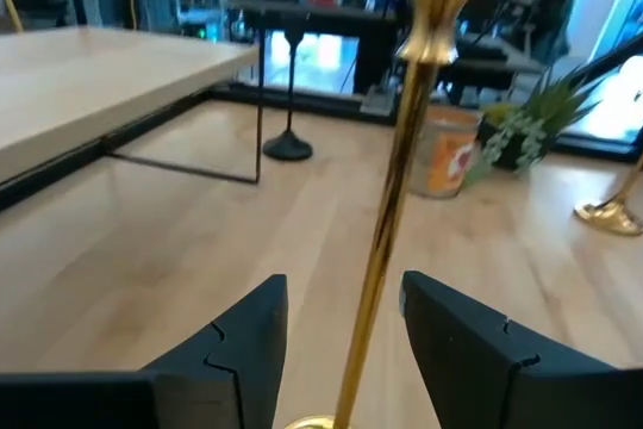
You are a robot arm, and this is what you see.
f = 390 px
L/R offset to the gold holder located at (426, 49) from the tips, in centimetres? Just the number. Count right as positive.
1.4
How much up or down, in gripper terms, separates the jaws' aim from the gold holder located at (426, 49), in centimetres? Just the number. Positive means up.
6.1
